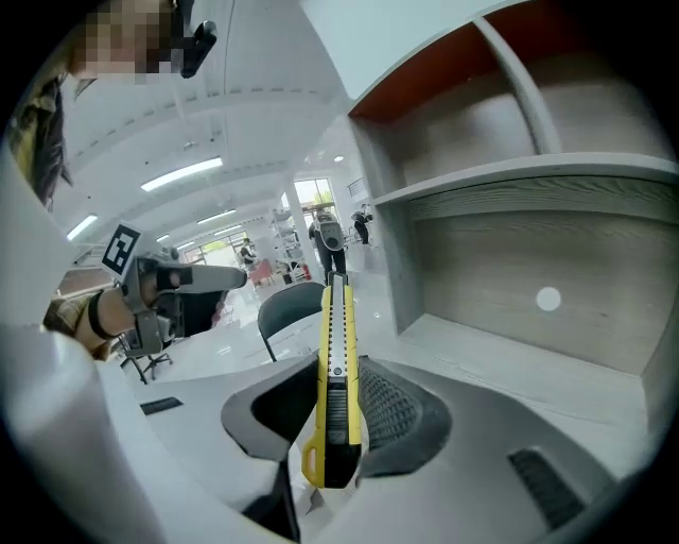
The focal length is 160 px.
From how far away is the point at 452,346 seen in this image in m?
0.305

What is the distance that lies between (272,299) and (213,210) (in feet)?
14.980

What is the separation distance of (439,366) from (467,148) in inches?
17.39

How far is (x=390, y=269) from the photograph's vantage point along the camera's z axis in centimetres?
35.2

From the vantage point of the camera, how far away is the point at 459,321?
0.361 metres

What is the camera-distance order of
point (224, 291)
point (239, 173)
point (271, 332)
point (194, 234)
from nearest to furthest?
1. point (224, 291)
2. point (271, 332)
3. point (239, 173)
4. point (194, 234)

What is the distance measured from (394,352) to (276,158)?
3.895 metres

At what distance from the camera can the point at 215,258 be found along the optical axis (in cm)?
417.8

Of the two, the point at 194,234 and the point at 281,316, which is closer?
the point at 281,316

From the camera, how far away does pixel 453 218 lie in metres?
0.295

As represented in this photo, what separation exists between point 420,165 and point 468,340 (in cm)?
42.8

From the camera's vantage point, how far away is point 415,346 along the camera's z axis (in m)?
0.347

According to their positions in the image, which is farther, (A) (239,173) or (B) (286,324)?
(A) (239,173)

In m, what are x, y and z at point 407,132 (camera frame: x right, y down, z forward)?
(0.164, -0.342, 0.287)

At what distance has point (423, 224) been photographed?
364 mm

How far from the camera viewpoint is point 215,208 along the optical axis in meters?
3.577

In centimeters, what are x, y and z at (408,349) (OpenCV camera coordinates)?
(16.8, 17.6, 34.7)

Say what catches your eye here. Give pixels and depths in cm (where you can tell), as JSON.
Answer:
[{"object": "chair", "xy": [292, 309], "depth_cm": 83.2}, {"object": "knife", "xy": [337, 352]}]
